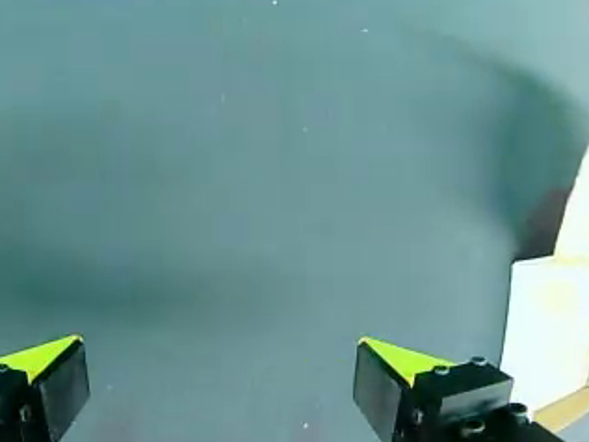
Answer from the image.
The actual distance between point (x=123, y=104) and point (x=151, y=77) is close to 2 cm.
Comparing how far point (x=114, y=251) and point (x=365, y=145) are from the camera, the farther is point (x=365, y=145).
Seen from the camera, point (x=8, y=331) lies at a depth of 16 cm.
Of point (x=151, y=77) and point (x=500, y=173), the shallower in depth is point (x=151, y=77).
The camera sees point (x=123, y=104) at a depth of 18 cm.
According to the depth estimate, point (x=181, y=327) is 19 cm from the camera.
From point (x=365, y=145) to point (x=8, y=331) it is 22 cm.
